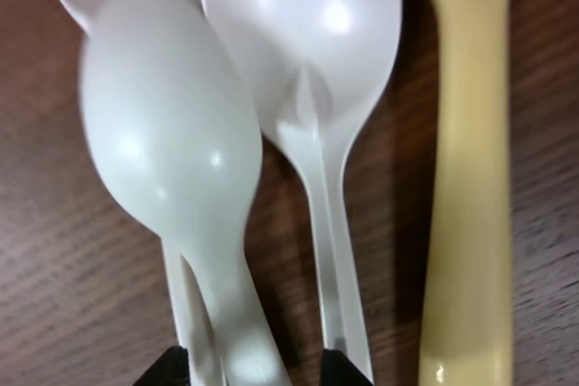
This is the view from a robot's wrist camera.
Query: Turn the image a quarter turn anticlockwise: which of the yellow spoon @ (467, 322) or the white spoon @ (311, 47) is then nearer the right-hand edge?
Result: The yellow spoon.
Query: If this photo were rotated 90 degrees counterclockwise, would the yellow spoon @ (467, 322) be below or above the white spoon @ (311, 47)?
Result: Above.
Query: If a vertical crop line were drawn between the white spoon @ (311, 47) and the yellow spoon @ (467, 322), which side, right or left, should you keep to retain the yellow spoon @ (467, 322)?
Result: Right.
